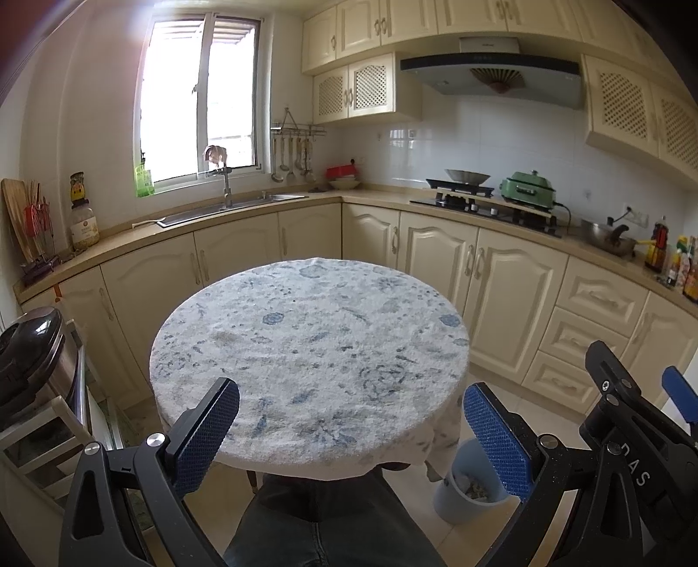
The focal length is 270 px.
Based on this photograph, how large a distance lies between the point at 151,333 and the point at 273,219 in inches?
29.80

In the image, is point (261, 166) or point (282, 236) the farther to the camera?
point (261, 166)

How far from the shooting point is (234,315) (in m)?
0.48

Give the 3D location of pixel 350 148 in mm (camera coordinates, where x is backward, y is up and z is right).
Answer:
(-1929, 1259, 2)

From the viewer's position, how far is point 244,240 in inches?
44.34

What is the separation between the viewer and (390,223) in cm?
130.1

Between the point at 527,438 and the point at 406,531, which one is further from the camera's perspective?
the point at 406,531

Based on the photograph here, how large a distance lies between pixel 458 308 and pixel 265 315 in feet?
3.22

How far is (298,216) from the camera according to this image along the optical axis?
1290mm

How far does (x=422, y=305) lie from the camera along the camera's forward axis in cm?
50.6

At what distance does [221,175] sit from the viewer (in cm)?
140.1

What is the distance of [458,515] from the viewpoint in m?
0.59

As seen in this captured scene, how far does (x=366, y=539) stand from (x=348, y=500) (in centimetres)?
8.0

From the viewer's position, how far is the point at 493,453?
80mm

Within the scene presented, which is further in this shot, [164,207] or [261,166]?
[261,166]

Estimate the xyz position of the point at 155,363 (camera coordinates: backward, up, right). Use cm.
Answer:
(-34.0, -9.2, -30.4)

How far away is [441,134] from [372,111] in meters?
0.45
